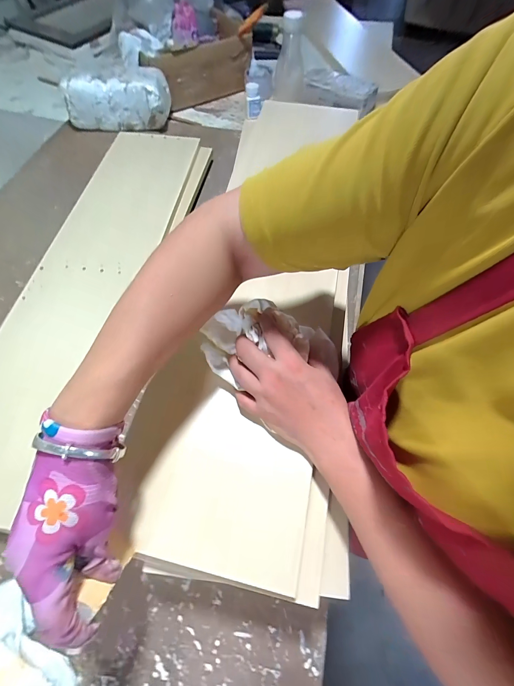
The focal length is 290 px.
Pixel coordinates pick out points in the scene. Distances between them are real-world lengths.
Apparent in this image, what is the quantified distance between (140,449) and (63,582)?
0.13 meters

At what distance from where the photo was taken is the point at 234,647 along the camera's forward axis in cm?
32.8

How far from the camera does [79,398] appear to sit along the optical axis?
8.32 inches

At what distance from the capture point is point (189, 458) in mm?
301

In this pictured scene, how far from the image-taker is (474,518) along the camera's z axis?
0.600 ft

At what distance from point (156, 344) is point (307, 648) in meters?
0.38

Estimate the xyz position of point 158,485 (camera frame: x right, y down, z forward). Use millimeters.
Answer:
(-98, 142, 291)

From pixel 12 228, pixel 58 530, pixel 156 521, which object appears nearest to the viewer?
pixel 58 530

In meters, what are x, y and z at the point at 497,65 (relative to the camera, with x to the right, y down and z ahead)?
(0.114, -0.132, 0.140)

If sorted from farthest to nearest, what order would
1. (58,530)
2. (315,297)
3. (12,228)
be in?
(12,228)
(315,297)
(58,530)

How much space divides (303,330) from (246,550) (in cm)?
23.2

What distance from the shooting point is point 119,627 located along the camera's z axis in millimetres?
336

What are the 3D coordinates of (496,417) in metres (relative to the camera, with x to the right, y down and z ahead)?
(0.152, 0.048, 0.186)

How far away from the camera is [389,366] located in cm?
24.0

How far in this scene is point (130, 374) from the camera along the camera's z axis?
8.75 inches

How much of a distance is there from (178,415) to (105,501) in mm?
129

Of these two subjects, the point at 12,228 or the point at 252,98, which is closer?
the point at 12,228

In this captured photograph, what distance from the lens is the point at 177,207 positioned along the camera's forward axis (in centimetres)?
90.1

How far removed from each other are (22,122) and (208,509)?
117.7 cm

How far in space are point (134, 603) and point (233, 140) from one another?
99.0 centimetres

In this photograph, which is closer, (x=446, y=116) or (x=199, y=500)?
(x=446, y=116)

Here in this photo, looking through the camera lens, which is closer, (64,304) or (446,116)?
(446,116)

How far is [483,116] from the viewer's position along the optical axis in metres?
0.14
